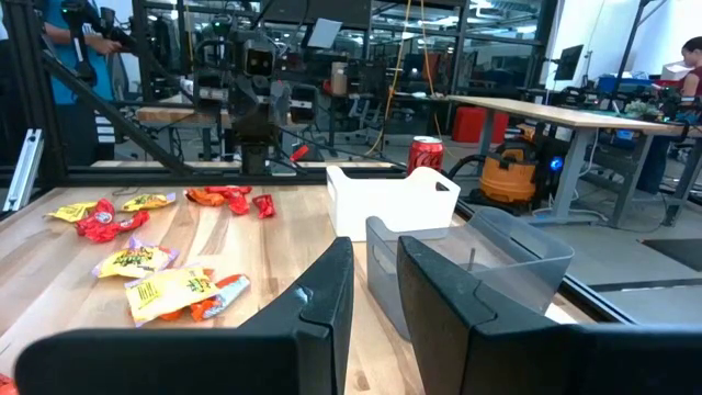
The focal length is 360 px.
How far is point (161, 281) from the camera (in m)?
0.362
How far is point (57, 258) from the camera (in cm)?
43.3
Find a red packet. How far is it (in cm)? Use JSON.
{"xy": [261, 201], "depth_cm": 61.4}
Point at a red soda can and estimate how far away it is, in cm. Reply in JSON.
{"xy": [428, 146], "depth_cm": 66.5}
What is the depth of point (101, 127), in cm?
171.2
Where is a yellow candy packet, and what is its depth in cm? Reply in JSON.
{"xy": [147, 202], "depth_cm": 58.5}
